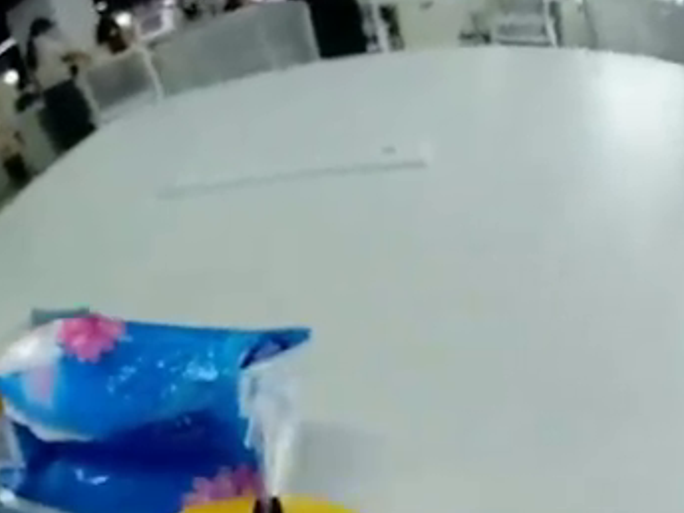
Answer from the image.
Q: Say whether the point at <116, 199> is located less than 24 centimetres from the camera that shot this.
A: no
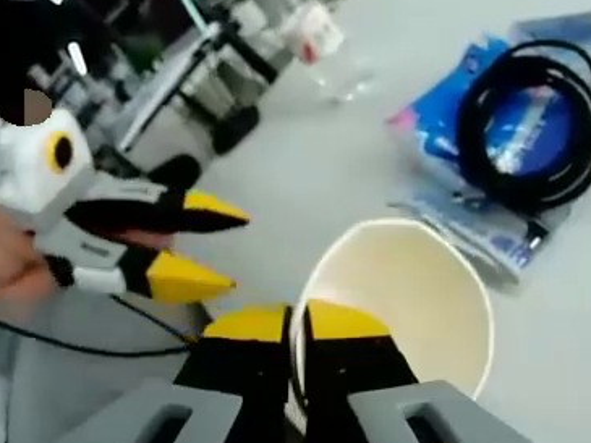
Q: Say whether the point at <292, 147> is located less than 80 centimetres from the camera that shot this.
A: yes
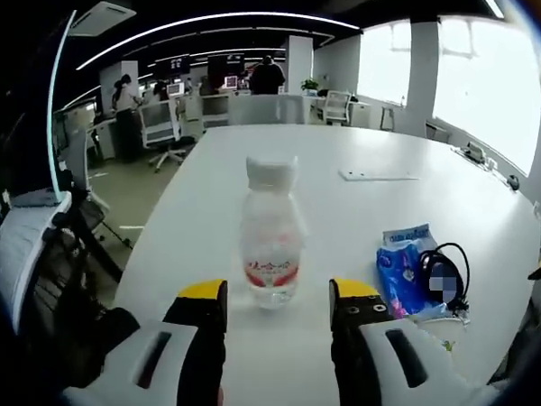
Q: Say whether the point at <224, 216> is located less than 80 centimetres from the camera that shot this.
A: yes
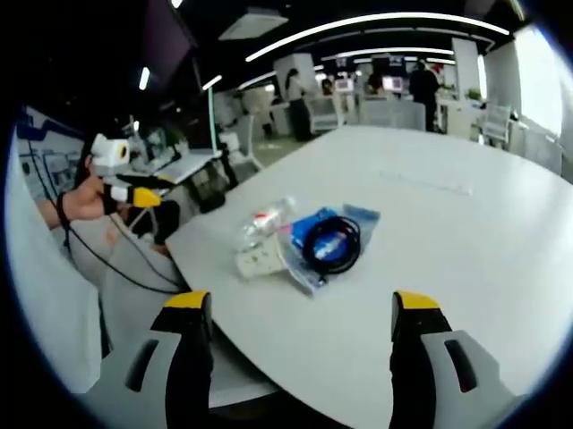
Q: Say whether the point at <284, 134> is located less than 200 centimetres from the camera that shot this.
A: no
